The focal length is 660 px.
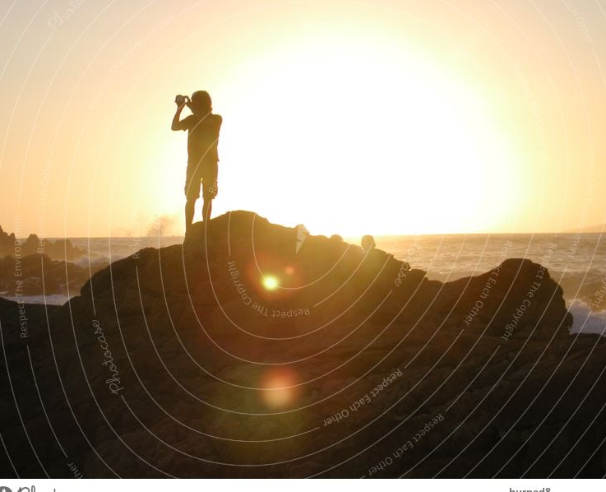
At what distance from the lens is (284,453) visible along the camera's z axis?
1592 cm

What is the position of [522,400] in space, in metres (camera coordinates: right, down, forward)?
(5.28, 3.71, 15.84)

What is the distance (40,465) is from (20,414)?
2.35 metres

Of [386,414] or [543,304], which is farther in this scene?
[543,304]

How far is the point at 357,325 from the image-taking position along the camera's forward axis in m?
21.7

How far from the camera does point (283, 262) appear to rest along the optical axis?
23.3 metres

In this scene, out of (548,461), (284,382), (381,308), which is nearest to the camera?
(548,461)

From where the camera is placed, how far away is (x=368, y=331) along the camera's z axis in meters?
21.4

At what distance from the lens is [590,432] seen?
48.9 feet

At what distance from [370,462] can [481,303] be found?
29.5 ft

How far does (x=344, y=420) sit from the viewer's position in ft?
54.0

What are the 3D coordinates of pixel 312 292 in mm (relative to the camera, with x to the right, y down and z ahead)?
(339, 1603, 22751)

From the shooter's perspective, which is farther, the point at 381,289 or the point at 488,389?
the point at 381,289

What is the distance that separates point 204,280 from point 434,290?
26.5 feet

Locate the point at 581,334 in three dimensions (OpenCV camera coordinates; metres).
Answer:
(8.65, 2.74, 20.46)

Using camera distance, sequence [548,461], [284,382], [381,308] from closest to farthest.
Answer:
[548,461], [284,382], [381,308]

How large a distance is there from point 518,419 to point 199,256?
1183 centimetres

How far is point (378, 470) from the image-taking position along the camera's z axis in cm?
1518

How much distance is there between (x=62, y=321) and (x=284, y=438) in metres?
10.9

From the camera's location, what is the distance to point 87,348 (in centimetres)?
2187

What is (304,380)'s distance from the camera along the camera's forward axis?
19027 millimetres

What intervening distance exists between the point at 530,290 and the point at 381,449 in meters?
10.5
